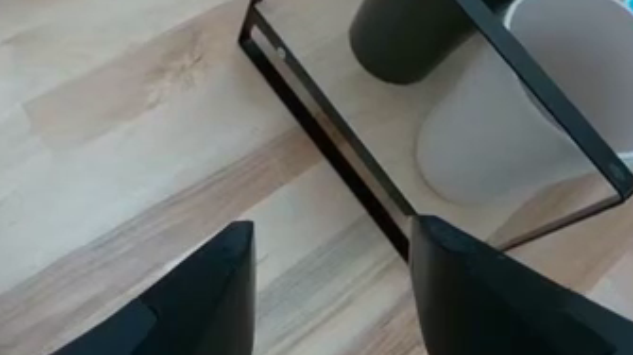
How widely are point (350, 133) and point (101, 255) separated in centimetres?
16.2

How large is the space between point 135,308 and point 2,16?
37.0 centimetres

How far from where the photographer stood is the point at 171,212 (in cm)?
36.5

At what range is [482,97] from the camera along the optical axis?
28.1 cm

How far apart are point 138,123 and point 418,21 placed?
0.181m

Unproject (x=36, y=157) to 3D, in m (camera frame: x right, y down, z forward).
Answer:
(-0.166, -0.012, 0.351)

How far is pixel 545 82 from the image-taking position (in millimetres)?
240

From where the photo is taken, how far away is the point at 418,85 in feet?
1.277

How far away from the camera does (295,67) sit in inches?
14.82

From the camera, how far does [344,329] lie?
1.226ft

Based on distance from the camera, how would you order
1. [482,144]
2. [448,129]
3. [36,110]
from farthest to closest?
[36,110], [448,129], [482,144]

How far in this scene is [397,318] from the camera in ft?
1.265

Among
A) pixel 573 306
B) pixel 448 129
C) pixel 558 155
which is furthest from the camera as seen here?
pixel 448 129

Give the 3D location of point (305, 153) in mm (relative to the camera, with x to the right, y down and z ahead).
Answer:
(-8, -16, 403)

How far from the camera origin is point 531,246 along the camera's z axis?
1.409 ft

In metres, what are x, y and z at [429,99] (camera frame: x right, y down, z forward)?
(0.070, -0.050, 0.388)

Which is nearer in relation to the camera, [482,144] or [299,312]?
[482,144]

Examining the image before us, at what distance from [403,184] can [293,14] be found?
0.412 feet

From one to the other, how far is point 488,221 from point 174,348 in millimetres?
333

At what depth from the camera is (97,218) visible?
35.1cm

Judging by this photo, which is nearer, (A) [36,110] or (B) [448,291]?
(B) [448,291]

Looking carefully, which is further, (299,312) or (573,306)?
(299,312)

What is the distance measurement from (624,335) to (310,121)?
0.344 m
